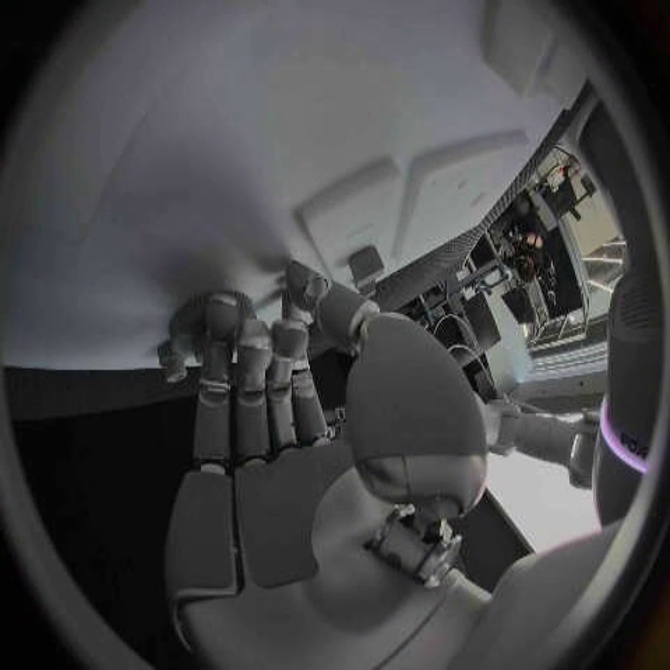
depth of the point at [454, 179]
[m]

0.092m.

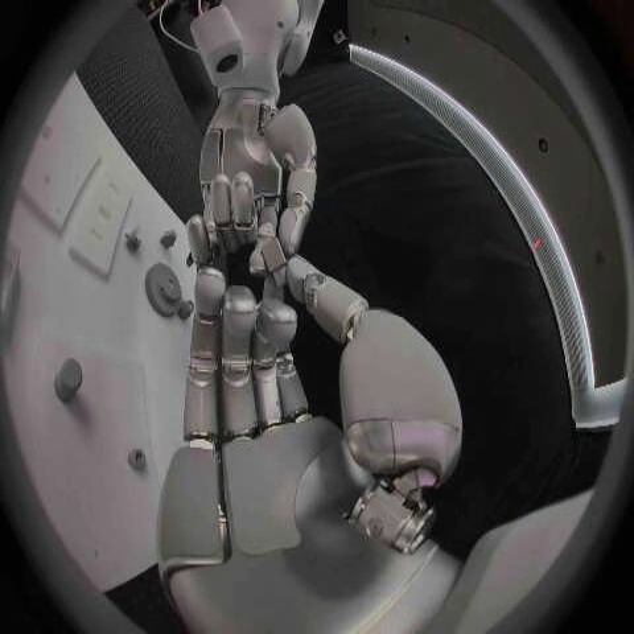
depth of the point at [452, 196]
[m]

0.742m.

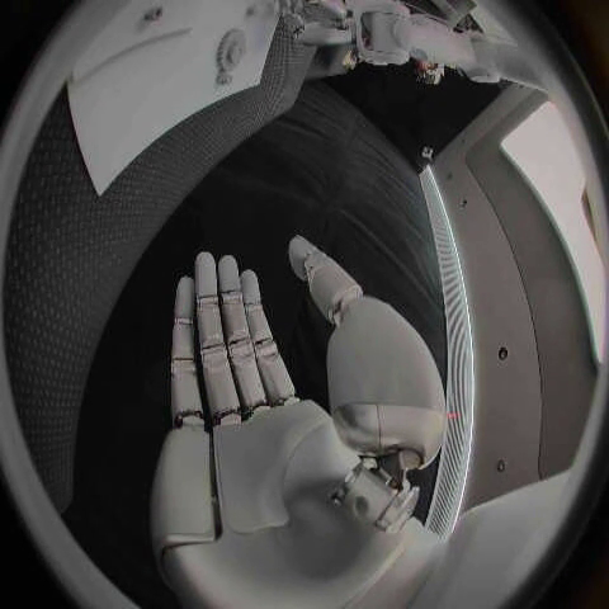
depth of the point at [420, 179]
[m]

1.712m.

